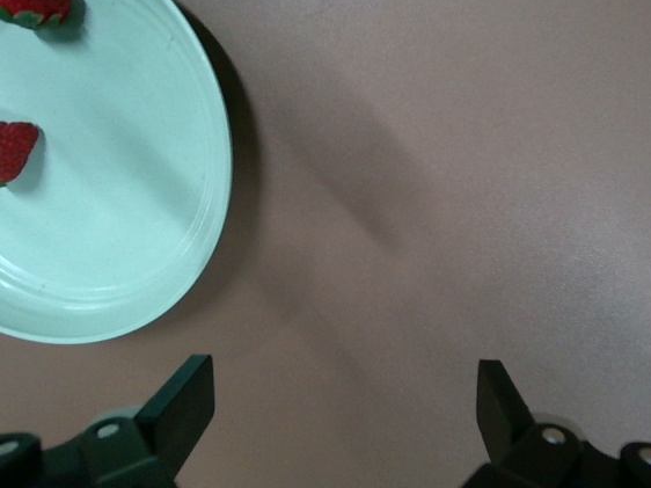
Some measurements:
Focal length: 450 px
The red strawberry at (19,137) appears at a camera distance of 217 mm.
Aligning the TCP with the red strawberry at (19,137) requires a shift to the left.
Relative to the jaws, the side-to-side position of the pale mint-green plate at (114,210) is 126 mm left.
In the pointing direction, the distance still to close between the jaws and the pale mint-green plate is 74 mm.
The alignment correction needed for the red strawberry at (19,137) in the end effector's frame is 163 mm left and 95 mm up.
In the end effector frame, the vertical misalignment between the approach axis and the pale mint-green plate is 58 mm up.
